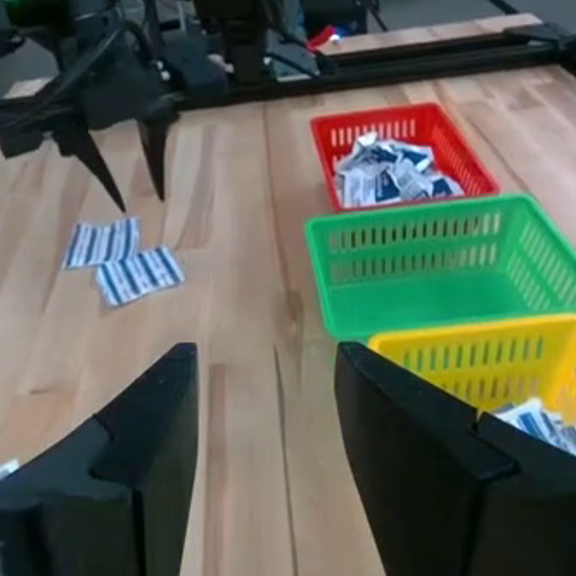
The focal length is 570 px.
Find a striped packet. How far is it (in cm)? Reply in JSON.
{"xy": [134, 277], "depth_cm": 45.3}
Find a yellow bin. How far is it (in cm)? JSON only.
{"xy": [499, 364], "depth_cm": 30.2}
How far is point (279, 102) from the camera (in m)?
0.67
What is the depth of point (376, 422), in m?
0.09
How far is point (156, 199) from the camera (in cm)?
54.3
